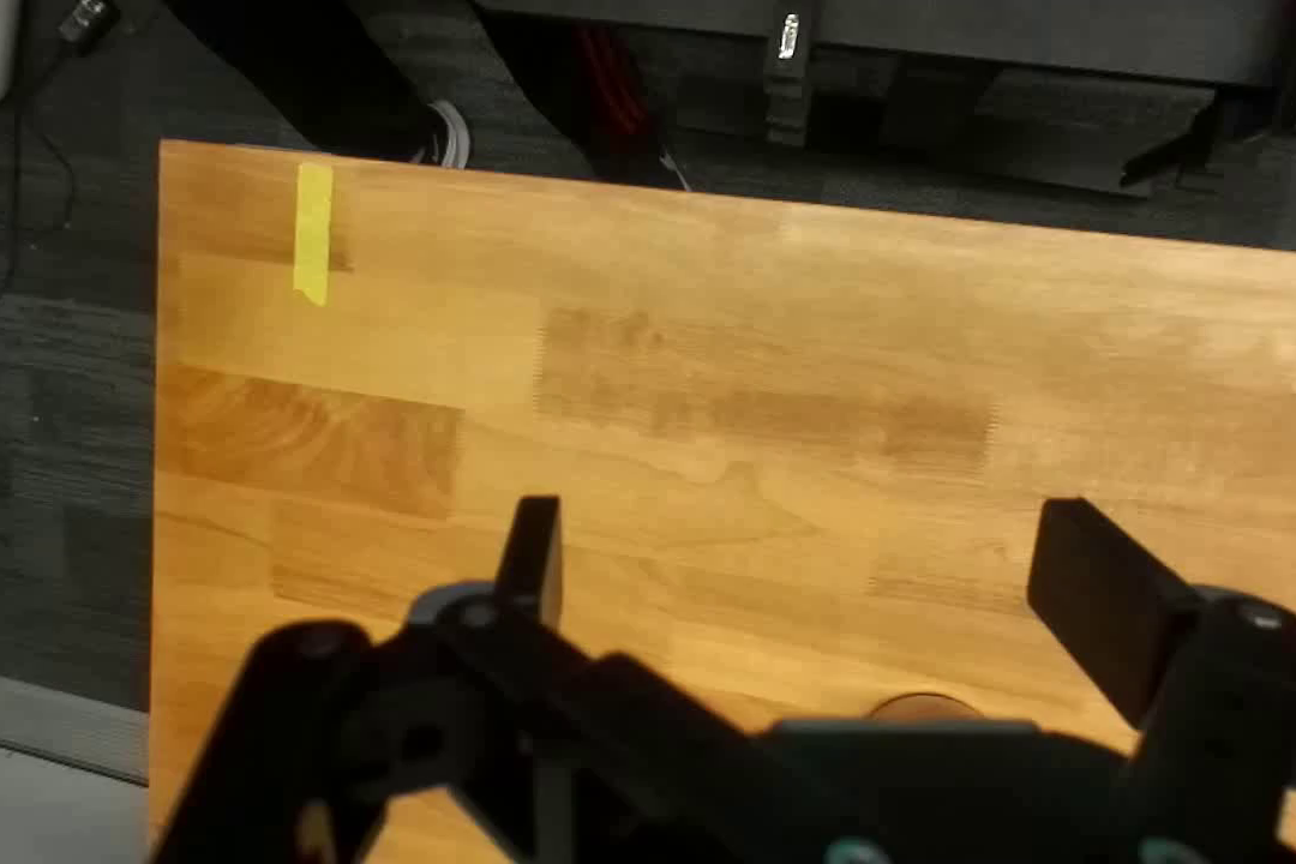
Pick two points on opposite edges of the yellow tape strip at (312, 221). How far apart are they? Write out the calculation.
Physical size ≈ 8.6 cm
Edge pixels: (310, 300), (315, 164)
Apparent size = √((315 - 310)² + (300 - 164)²) = 136 px
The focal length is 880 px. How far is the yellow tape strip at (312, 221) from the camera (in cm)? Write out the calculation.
Distance = focal length × physical size / apparent size = 880 × 8.6 / 136 = 55.6 cm
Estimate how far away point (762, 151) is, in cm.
127.2
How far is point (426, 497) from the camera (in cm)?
58.1
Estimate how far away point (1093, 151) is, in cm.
115.7
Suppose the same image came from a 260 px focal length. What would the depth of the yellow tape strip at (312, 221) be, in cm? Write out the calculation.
Distance = focal length × physical size / apparent size = 260 × 8.6 / 136 = 16.4 cm
